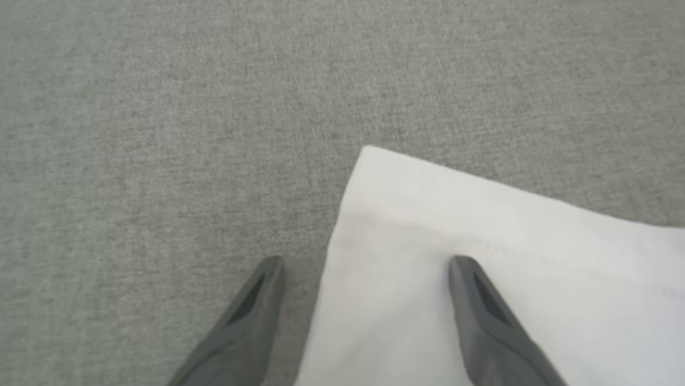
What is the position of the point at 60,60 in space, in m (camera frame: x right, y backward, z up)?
(-0.095, -0.145, 0.045)

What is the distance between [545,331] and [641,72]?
88mm

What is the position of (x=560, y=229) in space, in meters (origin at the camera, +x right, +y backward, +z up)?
(0.054, -0.100, -0.009)

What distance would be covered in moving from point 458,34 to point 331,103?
0.048 m

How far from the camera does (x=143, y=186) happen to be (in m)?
0.117

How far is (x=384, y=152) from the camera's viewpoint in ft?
0.377

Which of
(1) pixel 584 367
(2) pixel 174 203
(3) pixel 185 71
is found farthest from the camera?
(3) pixel 185 71

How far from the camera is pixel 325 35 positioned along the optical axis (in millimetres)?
139

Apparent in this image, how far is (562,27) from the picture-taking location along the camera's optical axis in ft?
0.441

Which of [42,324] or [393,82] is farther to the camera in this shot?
[393,82]

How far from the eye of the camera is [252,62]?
13.5 centimetres

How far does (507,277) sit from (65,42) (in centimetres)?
16.3

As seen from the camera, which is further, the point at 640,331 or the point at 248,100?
the point at 248,100

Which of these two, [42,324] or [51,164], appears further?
[51,164]

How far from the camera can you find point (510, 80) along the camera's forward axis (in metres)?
0.124

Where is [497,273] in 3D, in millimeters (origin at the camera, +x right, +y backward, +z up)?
(37, -97, -19)

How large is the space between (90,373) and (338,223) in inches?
2.69

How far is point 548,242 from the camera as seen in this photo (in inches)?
3.92

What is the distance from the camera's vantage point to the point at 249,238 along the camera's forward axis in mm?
107

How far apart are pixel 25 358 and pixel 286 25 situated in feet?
0.395

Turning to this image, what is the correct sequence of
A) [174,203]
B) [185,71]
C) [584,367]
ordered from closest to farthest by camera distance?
[584,367] < [174,203] < [185,71]

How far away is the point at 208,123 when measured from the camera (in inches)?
4.91

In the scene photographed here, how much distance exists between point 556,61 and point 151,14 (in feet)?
0.452
